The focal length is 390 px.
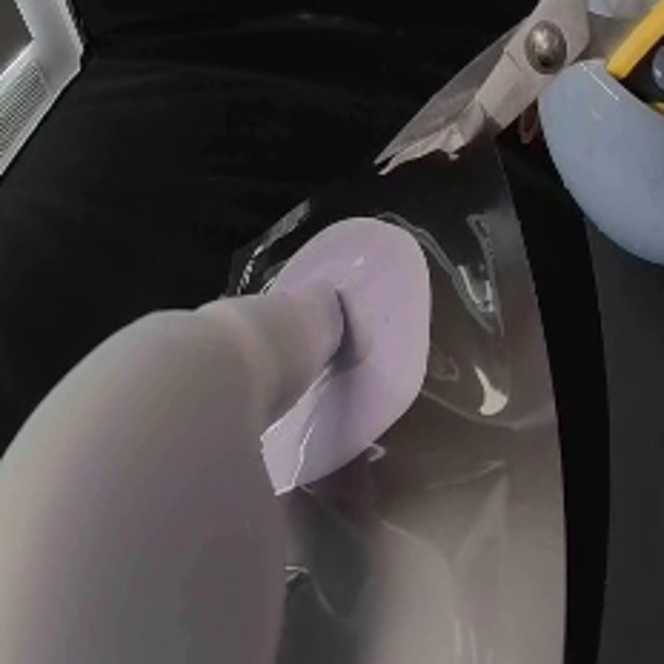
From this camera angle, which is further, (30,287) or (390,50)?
(390,50)

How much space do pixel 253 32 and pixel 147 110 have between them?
1.345ft

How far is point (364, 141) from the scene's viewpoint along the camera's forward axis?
94.5 centimetres

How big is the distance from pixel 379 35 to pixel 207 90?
1.767ft

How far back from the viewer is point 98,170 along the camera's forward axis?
3.213ft

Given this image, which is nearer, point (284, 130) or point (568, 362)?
point (568, 362)

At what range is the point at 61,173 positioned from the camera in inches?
39.20

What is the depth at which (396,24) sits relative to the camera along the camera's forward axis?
3.574 feet

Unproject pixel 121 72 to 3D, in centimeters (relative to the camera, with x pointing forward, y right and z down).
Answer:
(121.0, -73.1, -81.6)

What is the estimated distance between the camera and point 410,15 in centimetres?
106.0

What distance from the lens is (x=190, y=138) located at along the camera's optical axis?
992 millimetres

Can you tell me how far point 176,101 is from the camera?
1080 mm

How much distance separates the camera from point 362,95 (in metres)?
1.022

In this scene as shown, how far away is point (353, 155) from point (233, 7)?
69.9 cm

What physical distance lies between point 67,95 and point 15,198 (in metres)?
0.464

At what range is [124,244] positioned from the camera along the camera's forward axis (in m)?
0.847

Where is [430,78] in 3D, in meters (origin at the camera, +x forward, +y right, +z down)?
(1.031, 0.300, -0.566)

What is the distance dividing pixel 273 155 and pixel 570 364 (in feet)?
2.492

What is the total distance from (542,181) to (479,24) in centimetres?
42.9

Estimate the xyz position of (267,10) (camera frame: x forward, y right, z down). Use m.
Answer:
(1.139, -0.161, -0.861)

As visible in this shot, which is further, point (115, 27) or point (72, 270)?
point (115, 27)
